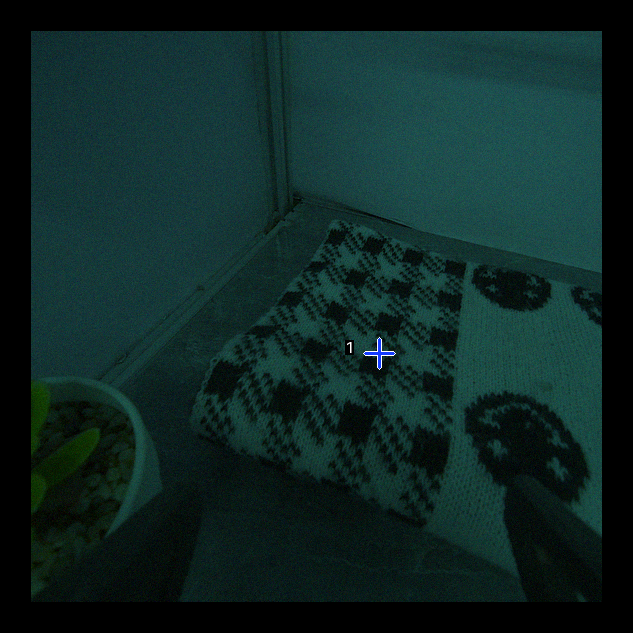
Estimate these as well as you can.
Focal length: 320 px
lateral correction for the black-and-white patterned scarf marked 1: right
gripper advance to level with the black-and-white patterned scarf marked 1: 11.2 centimeters
